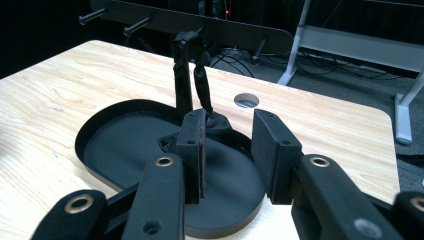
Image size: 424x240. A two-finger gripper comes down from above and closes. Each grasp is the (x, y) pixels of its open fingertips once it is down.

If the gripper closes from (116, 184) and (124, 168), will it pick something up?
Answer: No

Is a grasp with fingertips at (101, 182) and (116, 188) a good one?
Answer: No

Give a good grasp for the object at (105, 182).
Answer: [[98, 191], [113, 176]]

